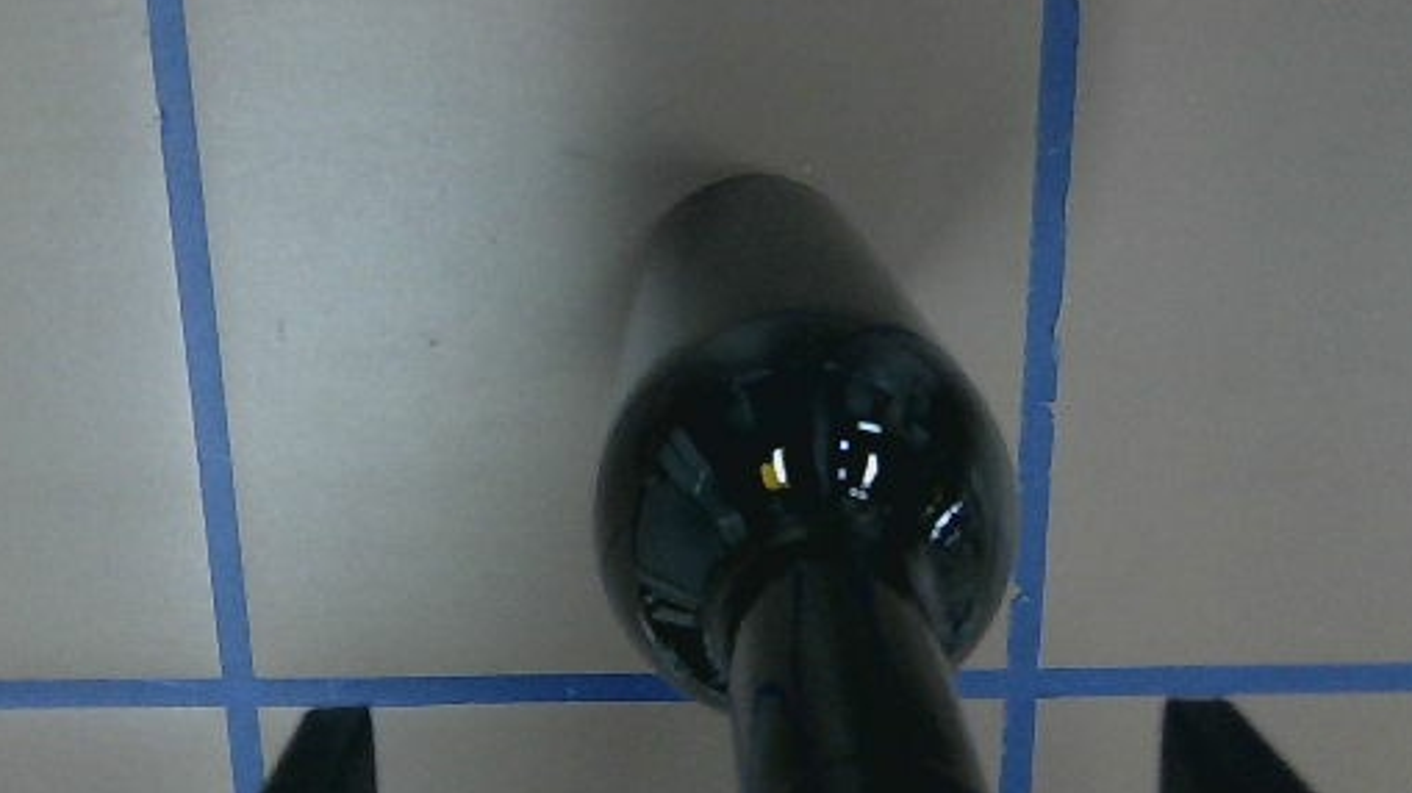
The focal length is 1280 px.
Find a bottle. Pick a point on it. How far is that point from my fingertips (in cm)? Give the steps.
Where the fingertips would meet: pixel (758, 731), depth ≈ 16.0 cm
Bottle: pixel (803, 486), depth ≈ 19.3 cm
Forward = object depth − fingertip depth = 19.3 − 16.0 = 3.3 cm
Right of the fingertips ≈ 0.9 cm
Down from the fingertips ≈ -2.5 cm
Total distance = √(forward² + right² + down²) = √(3.3² + 0.9² + (-2.5)²) = 4.2 cm
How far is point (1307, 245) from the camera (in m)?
0.358
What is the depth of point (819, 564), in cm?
18.0
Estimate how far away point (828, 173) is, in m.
0.355
